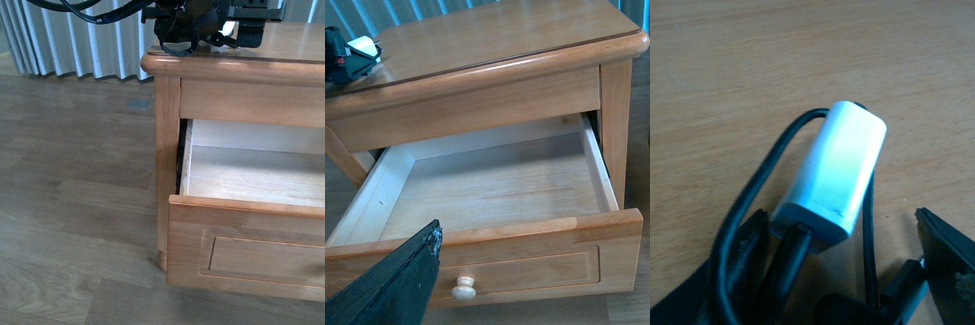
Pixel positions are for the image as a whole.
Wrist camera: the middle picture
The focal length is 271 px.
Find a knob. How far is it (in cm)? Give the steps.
Pixel: (464, 287)
Edge pixels: (452, 288), (474, 288)
Size in pixels = 474 - 452 = 22 px
True size ~ 2.2 cm
Distance from the camera = focal length * true size / size in pixels = 271 * 2.2 / 22 = 27.1 cm
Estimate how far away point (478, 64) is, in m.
0.31
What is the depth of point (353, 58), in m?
0.34
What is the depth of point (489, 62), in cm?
31.2
